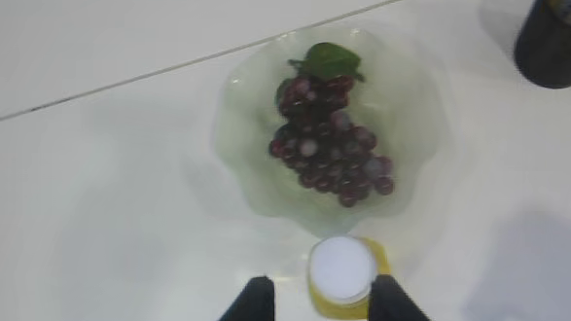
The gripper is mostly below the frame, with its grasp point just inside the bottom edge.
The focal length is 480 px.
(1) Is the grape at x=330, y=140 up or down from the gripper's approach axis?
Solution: Shift down.
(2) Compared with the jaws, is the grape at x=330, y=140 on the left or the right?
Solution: Right, that's it.
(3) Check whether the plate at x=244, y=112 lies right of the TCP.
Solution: no
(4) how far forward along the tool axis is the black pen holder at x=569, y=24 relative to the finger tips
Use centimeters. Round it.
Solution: 34cm from the fingertips.
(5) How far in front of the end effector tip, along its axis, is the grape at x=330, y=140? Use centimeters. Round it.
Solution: I'd say 32cm.
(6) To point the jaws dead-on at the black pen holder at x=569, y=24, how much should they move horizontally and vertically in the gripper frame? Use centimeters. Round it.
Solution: Go 22cm right and 5cm up.
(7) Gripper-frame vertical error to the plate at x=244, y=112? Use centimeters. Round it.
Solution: It's 4cm down.
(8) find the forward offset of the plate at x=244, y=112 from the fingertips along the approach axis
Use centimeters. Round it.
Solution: Approx. 39cm.
